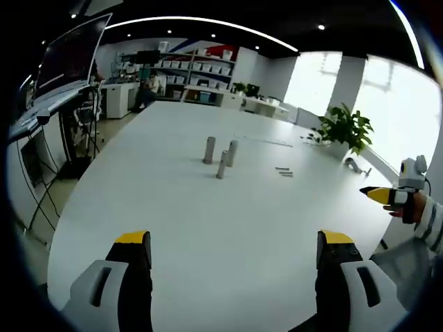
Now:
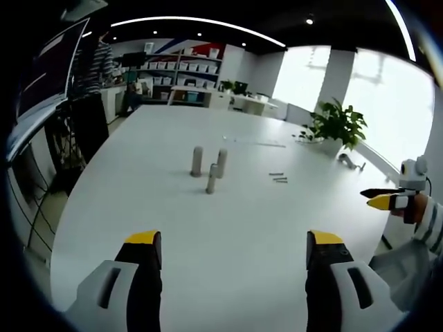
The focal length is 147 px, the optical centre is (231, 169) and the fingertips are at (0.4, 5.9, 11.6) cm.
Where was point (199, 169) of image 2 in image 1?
[211, 157]
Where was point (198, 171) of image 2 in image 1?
[210, 158]
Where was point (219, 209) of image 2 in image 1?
[227, 192]
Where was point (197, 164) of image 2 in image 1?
[210, 152]
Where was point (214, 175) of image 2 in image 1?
[225, 161]
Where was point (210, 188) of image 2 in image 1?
[220, 174]
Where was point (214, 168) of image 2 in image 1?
[225, 154]
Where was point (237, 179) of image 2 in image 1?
[245, 169]
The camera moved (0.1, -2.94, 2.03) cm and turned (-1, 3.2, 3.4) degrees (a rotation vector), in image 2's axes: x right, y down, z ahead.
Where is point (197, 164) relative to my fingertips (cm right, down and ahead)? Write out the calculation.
Match in image 1: (210, 152)
Lens distortion: small
With the camera's turn undone = (210, 152) rotated by (1, -3.2, -3.4) degrees = (200, 151)
Shift in y = 151 - 164 = -13 px
Pixels from centre = 151 - 169 = -18 px
Depth = (focal length * move down - pixels from centre * move ahead) / shift = (147 * (-2.94) - (-18) * 2.03) / (-13) = (-432.18 - (-36.54)) / (-13) = -395.64 / (-13) = 30.4 cm
Right of the camera ~ -7.2 cm
Down from the camera ~ -1.1 cm
From the fingertips = (right, down, depth) - fingertips = (-7.2, -1.1, 30.4) - (0.4, 5.9, 11.6) = (-7.6, -7.0, 18.8) cm
Is that point where the fingertips would close? no
